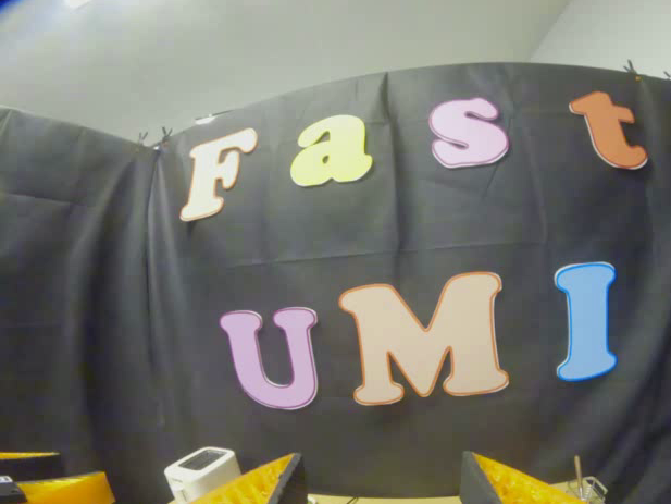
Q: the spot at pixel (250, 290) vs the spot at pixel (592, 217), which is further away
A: The spot at pixel (250, 290).
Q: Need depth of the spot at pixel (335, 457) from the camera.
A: Approximately 75.9 centimeters.
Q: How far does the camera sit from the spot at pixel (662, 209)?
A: Approximately 61.3 centimeters.
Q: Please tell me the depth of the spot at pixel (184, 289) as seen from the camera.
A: Approximately 98.7 centimeters.
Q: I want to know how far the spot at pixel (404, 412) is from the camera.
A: Approximately 73.0 centimeters.
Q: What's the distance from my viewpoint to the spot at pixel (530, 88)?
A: Approximately 81.3 centimeters.
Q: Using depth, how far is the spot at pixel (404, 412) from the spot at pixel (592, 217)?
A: Approximately 71.5 centimeters.
